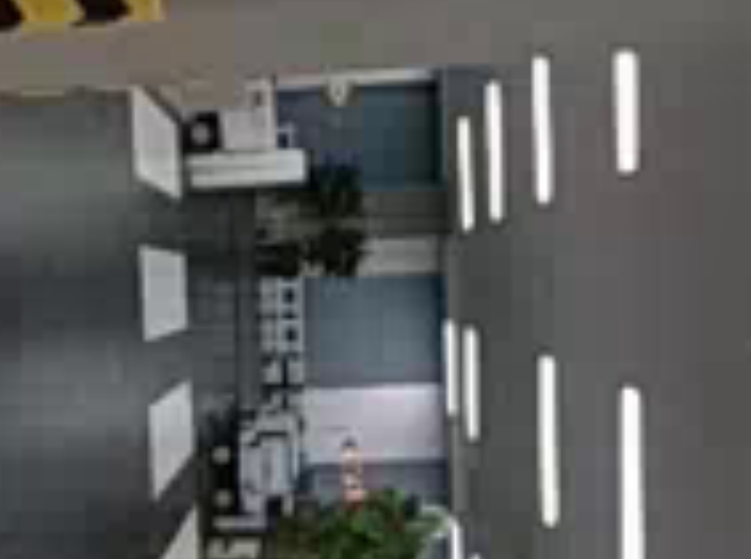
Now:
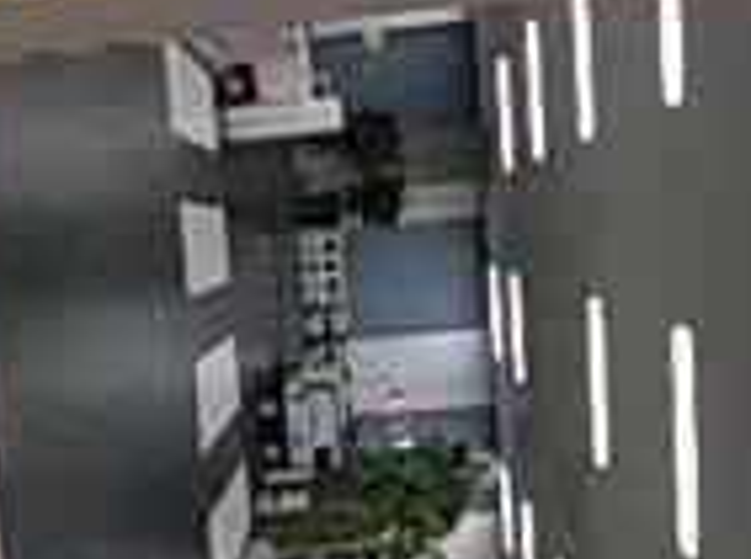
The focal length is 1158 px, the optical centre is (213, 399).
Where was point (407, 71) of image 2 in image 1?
[370, 131]
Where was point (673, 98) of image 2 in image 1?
[627, 165]
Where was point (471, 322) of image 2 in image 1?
[426, 375]
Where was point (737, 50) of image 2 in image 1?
[689, 121]
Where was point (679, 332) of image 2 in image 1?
[627, 394]
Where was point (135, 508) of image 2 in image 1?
[85, 550]
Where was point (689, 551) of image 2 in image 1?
out of view
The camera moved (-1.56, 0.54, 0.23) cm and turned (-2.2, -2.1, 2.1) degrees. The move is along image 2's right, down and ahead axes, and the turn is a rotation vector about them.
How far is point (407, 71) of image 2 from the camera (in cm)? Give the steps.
Match in image 1: (370, 131)
Lens distortion: small
Without the rotation = (370, 131) rotated by (2.2, 2.1, -2.1) degrees = (404, 76)
Parallax in y = 76 − 71 = 5 px, too small to triangulate
Estimated depth ≈ 1056.7 cm
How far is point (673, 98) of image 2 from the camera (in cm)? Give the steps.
Match in image 1: (627, 165)
Lens distortion: small
Without the rotation = (627, 165) rotated by (2.2, 2.1, -2.1) degrees = (670, 99)
Parallax in x = 670 − 673 = -3 px, too small to triangulate
Estimated depth ≈ 602.5 cm
